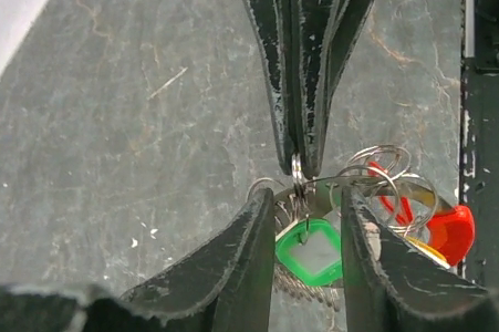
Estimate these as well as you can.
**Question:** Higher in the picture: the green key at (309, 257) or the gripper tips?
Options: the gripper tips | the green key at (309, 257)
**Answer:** the gripper tips

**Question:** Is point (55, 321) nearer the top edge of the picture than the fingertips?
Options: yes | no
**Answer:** no

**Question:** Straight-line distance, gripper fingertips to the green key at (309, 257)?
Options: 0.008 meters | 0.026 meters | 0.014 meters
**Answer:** 0.026 meters

